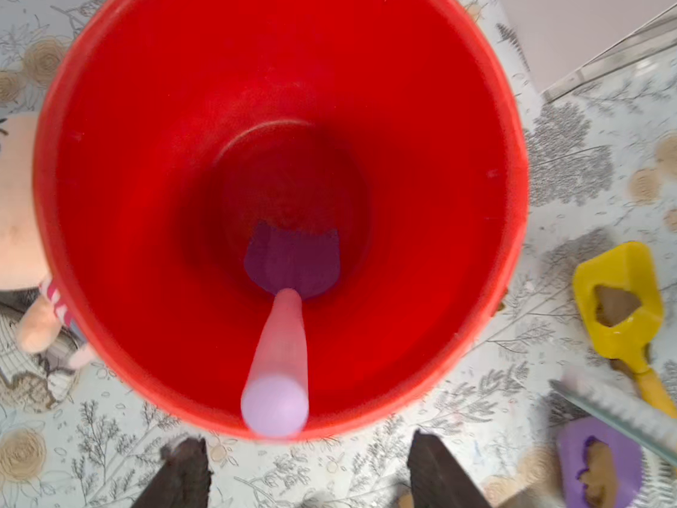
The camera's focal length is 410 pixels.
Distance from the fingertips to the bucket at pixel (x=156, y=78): eighteen centimetres.
